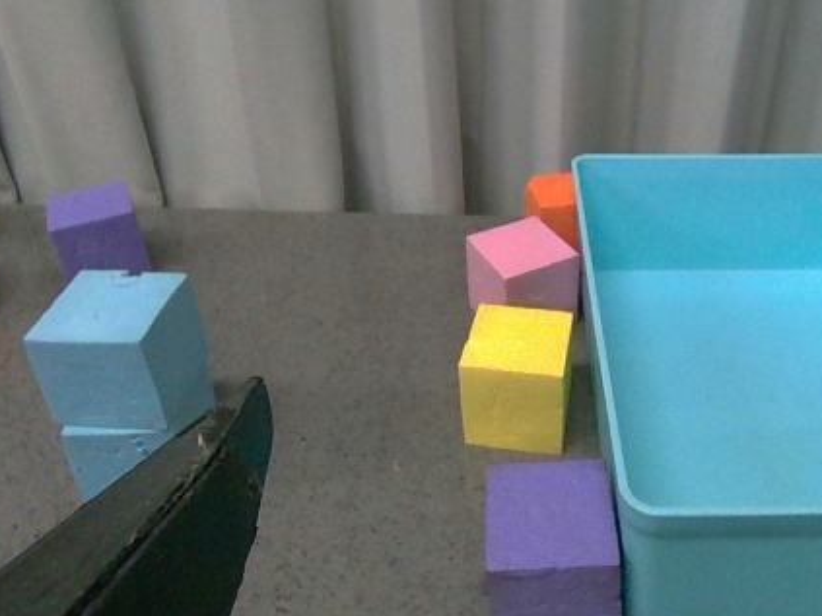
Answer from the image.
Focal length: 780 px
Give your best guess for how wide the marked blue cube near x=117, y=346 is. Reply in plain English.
9 centimetres
